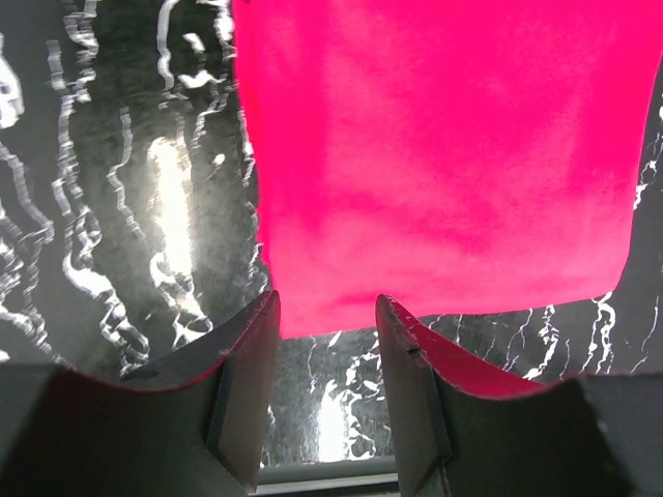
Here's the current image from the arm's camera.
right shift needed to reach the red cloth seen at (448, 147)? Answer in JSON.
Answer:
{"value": true}
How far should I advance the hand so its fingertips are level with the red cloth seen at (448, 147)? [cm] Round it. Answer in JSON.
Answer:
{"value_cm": 12}
